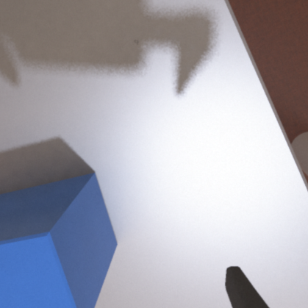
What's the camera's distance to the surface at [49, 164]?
22.2 cm
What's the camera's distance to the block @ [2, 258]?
15.0 cm
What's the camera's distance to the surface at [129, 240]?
23.2 cm
